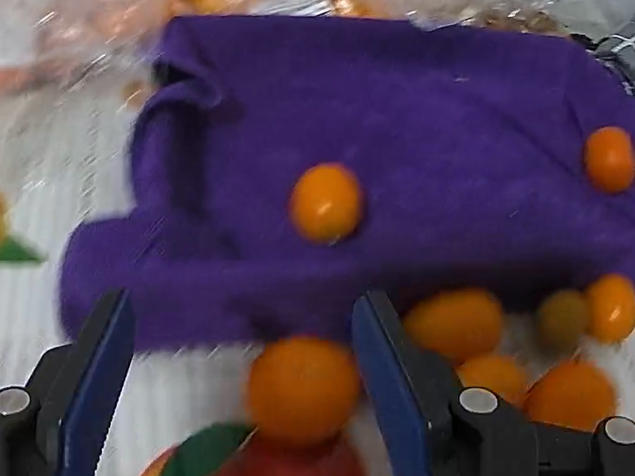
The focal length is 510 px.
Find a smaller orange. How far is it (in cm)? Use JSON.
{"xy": [327, 192], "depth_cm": 22.2}
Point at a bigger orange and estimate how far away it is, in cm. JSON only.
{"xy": [304, 385], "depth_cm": 15.9}
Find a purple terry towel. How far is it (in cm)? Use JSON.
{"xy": [462, 129], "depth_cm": 30.4}
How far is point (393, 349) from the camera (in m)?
0.09
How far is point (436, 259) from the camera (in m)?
0.19
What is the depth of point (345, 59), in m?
0.34
